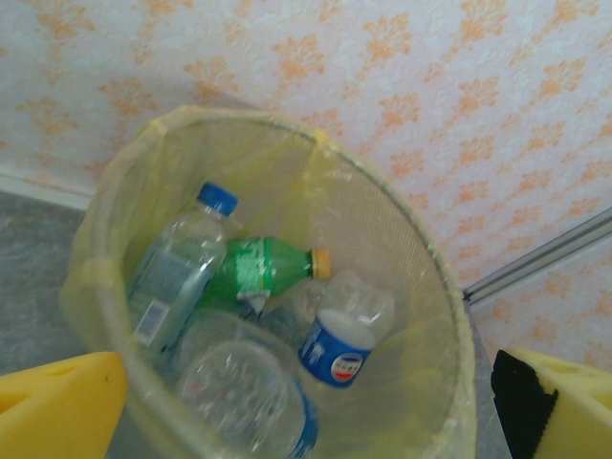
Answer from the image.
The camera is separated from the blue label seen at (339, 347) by 12.0 in.
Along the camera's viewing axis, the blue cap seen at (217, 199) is 12.3 in out.
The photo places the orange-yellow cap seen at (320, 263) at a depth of 14.8 in.
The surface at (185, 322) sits 11.6 in from the camera.
